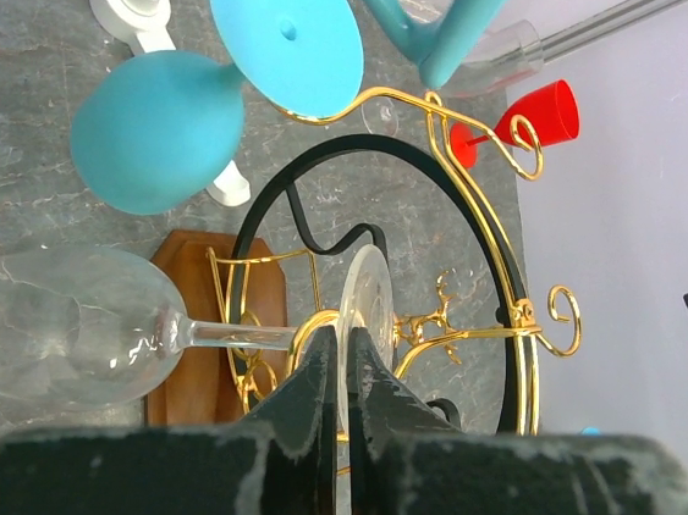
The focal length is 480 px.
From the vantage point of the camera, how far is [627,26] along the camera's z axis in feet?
2.598

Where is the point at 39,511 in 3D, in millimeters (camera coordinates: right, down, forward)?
(-20, 17, 31)

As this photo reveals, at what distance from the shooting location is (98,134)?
0.848ft

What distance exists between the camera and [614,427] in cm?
79.0

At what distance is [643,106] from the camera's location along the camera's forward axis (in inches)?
30.51

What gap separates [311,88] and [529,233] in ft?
2.647

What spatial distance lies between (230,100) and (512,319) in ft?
0.569

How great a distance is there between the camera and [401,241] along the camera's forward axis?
625 mm

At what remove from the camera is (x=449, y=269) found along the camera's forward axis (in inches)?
26.71

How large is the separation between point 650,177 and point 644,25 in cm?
25.2

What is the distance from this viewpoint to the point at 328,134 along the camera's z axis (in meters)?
0.562

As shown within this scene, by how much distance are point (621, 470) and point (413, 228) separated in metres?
0.623

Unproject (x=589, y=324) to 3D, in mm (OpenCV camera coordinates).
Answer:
(432, 117, 825)

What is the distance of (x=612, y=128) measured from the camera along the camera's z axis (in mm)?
808

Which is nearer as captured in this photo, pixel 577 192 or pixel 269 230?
pixel 269 230

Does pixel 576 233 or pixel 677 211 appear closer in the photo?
pixel 677 211

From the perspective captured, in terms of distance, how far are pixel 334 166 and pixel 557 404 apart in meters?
0.631

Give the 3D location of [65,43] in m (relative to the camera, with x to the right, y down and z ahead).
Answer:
(-0.218, -0.168, 0.377)

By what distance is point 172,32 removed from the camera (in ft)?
1.452

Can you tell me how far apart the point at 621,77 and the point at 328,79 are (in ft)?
2.626

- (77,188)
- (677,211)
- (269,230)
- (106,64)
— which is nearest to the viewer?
(77,188)

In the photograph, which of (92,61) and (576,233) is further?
(576,233)

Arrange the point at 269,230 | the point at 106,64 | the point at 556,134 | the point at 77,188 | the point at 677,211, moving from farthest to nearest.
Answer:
the point at 677,211 > the point at 556,134 > the point at 269,230 > the point at 106,64 > the point at 77,188
